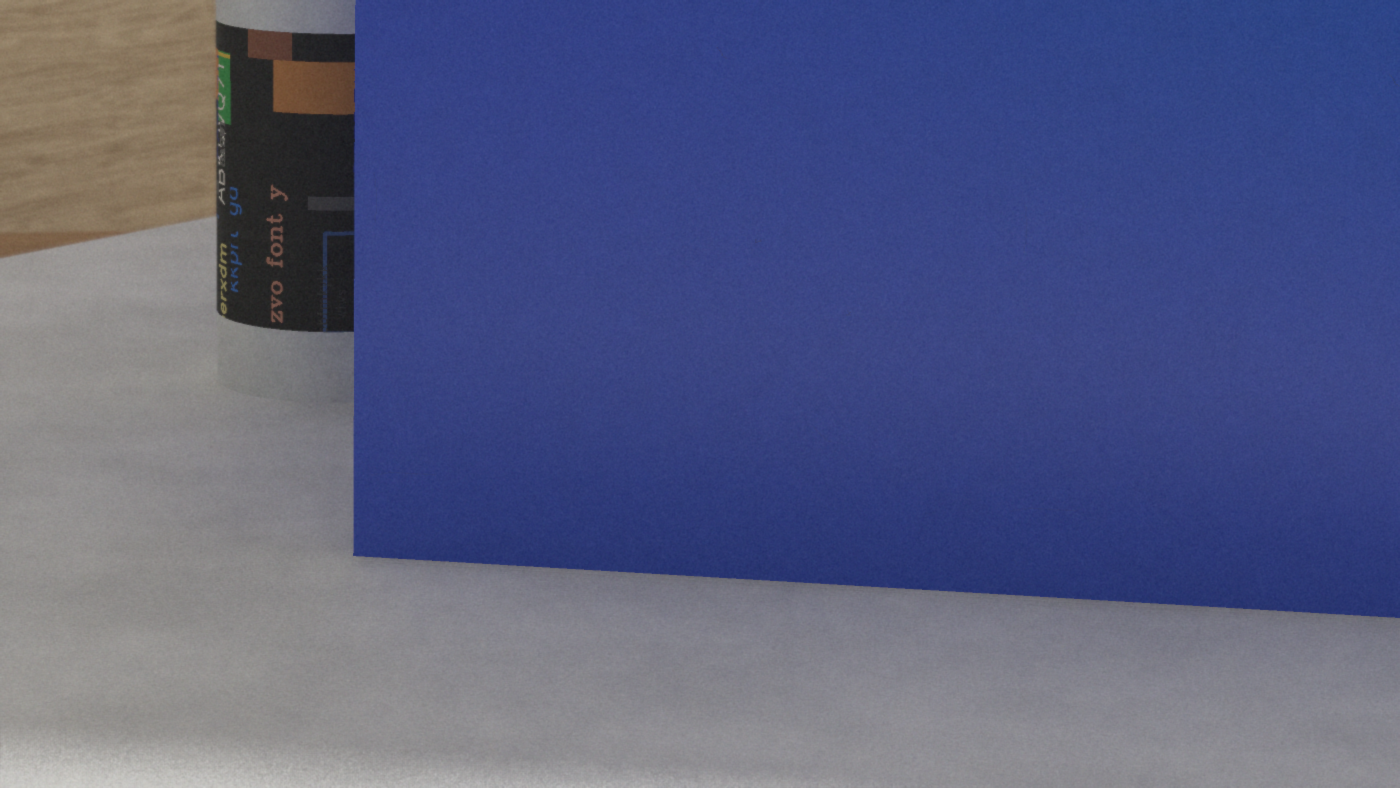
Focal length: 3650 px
[request] Need depth of point x=443, y=393 from the camera. Reply in plain English.
[reply] Seen from the camera, point x=443, y=393 lies at a depth of 63.2 cm.
[request] Which is more close to camera, point x=1166, y=587 or point x=347, y=330? Reply in plain English.
[reply] Looking at point x=1166, y=587 and point x=347, y=330, what sits nearer the lens is point x=1166, y=587.
[request] What distance is point x=233, y=96 from the camera at? Reply in plain English.
[reply] Point x=233, y=96 has a depth from the camera of 75.6 cm.
[request] In this picture, how far from the camera is point x=1242, y=42? Reply in plain English.
[reply] The distance between the lens and point x=1242, y=42 is 60.1 cm.
[request] What depth does the camera see point x=285, y=373 at? Reply in plain English.
[reply] In camera coordinates, point x=285, y=373 has a depth of 76.0 cm.
[request] Depth of point x=920, y=121 from the viewer? Reply in plain English.
[reply] From where the picture was taken, point x=920, y=121 is about 61.1 cm away.
